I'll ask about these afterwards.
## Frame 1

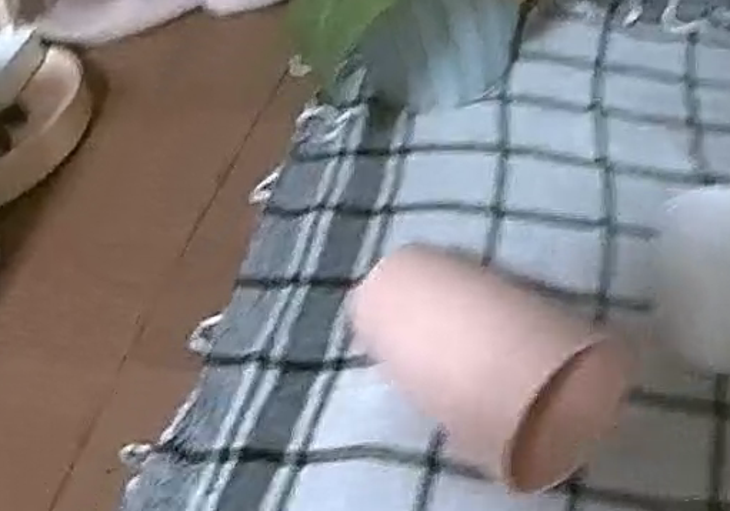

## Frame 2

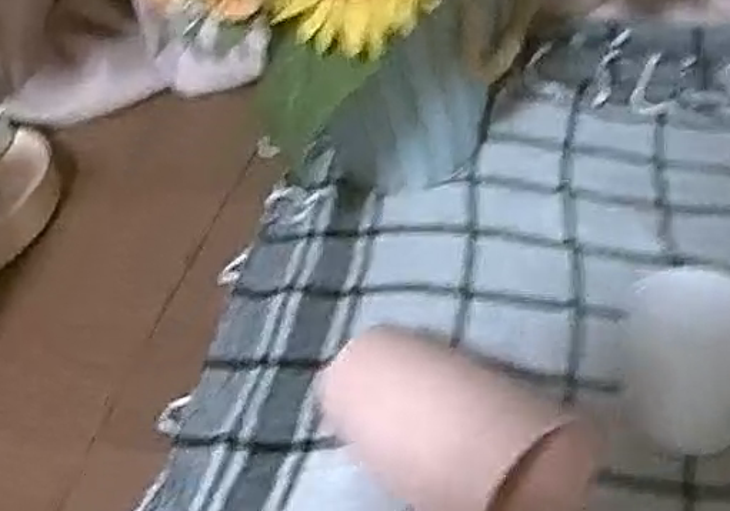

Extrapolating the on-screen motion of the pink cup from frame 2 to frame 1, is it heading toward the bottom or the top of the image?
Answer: the top
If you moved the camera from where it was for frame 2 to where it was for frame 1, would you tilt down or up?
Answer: down
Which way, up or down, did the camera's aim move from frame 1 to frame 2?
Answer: up
